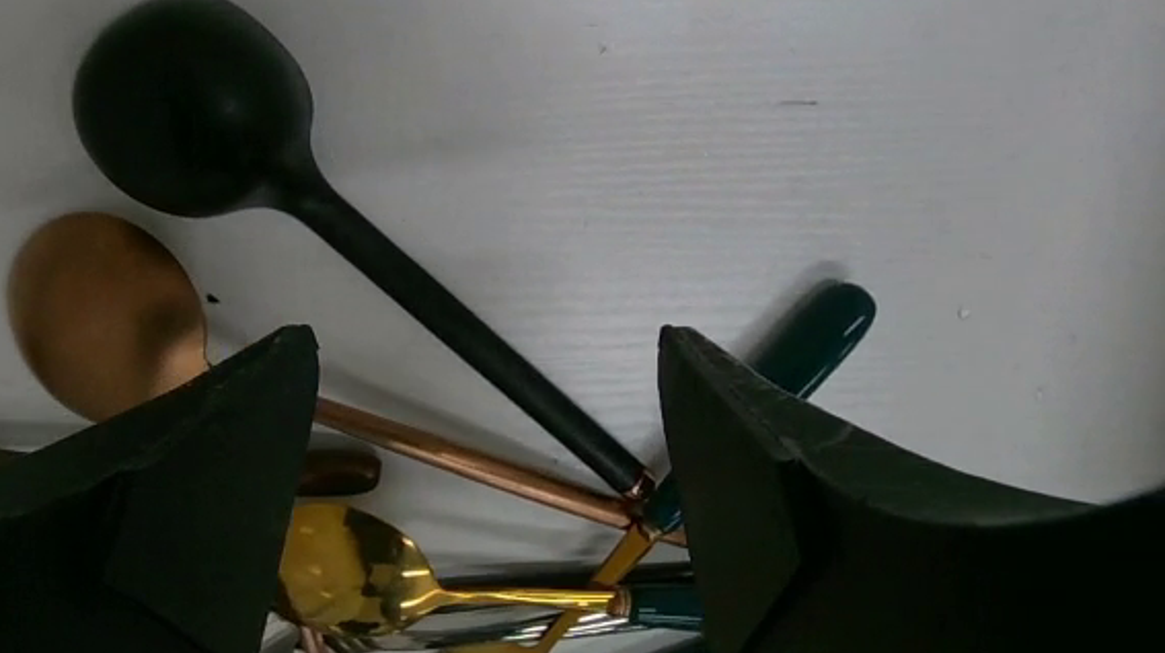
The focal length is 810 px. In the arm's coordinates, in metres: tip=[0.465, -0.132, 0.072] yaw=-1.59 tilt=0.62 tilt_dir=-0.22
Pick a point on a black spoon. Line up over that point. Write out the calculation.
Black spoon: pixel (190, 111)
Spot straight below the gripper: (459, 260)
Offset right in the image ≈ -0.055 m
Offset up in the image ≈ 0.041 m
Image right, in the arm's axes = (cos(yaw), sin(yaw)) = (cos(-1.59), sin(-1.59)) = (-0.019, -1.000)
Image up, in the arm's axes = (-sin(yaw), cos(yaw)) = (1.000, -0.019)
Move = offset right · image right + offset up · image up = -0.055 · (-0.019, -1.000) + 0.041 · (1.000, -0.019) = (0.042, 0.054) m
New position = tip + move = (0.465, -0.132) + (0.042, 0.054) = (0.507, -0.078) m
Distance to move = √(0.042² + 0.054²) = 0.068 m
Already lined up (within 0.02 m)? 0.068 ≥ 0.02, so no
